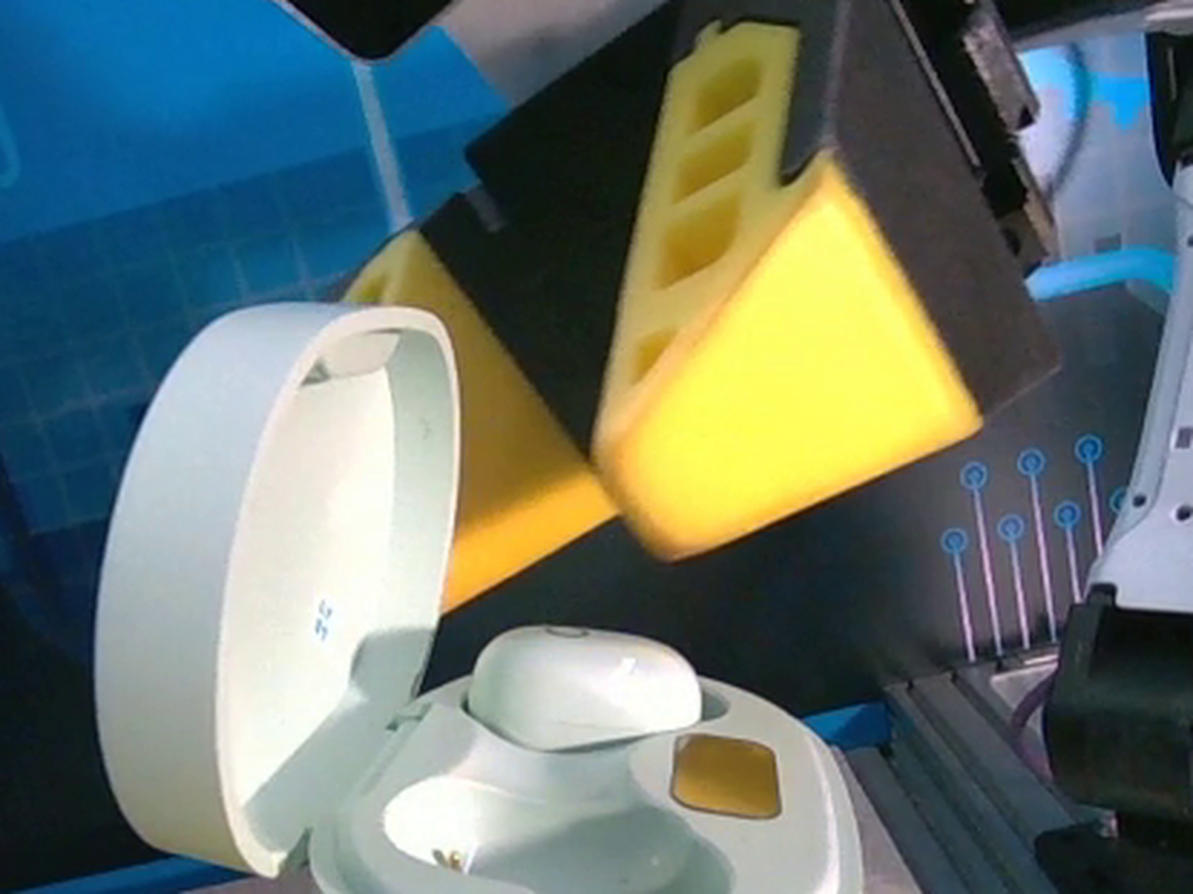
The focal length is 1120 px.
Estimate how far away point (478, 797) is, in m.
0.086
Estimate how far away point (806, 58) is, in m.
0.113
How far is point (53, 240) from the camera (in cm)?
65.5
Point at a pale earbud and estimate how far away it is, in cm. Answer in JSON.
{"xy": [553, 685], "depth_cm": 9.4}
